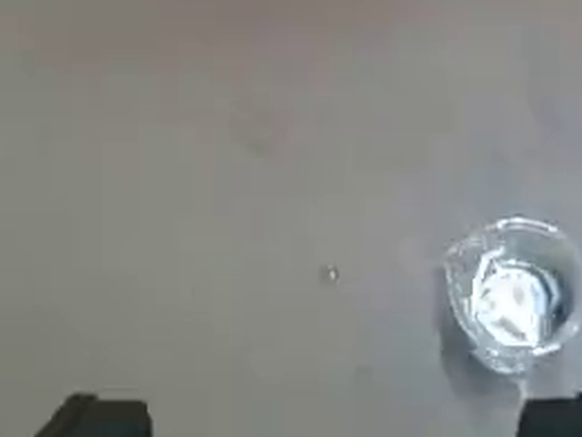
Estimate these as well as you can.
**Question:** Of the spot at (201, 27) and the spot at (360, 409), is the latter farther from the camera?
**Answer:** No

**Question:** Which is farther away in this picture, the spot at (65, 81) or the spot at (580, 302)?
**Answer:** The spot at (65, 81)

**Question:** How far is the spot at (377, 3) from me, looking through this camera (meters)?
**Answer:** 0.326 m

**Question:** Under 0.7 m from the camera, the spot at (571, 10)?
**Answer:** Yes

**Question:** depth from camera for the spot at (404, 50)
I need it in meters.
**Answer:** 0.317 m

